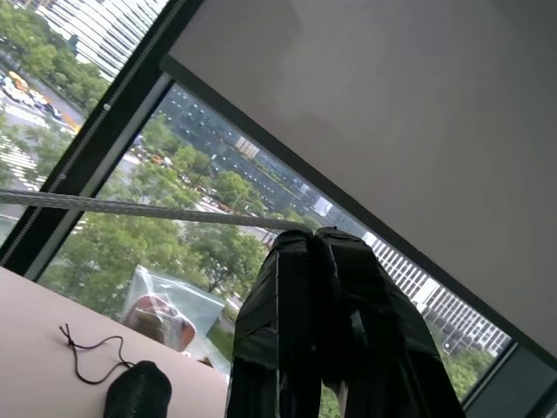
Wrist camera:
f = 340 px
the point at column 365, row 256 depth value (cm) = 7.3
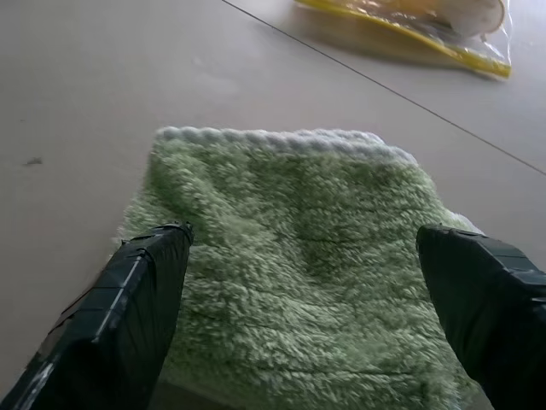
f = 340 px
the point at column 376, row 383 depth value (cm) = 10.1
